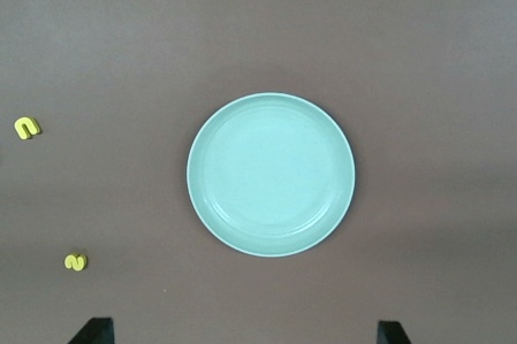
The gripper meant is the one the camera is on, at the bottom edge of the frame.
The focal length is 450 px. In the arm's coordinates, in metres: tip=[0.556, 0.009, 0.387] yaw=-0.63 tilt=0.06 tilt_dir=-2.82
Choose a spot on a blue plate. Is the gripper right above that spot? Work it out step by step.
Blue plate: at (270, 166)
Spot straight below the gripper: (277, 166)
Offset right in the picture: about -0.010 m
Offset up in the picture: about 0.000 m
Picture right, in the arm's axes = (cos(yaw), sin(yaw)) = (cos(-0.63), sin(-0.63)) = (0.808, -0.589)
Picture up, in the arm's axes = (-sin(yaw), cos(yaw)) = (0.589, 0.808)
Move = offset right * picture right + offset up * picture up = -0.010 * (0.808, -0.589) + 0.000 * (0.589, 0.808) = (-0.008, 0.006) m
New position = tip + move = (0.556, 0.009) + (-0.008, 0.006) = (0.548, 0.015) m
Distance to move = sqrt((-0.008)^2 + 0.006^2) = 0.010 m
Lined up (within 0.02 m)? 0.010 < 0.02, so yes
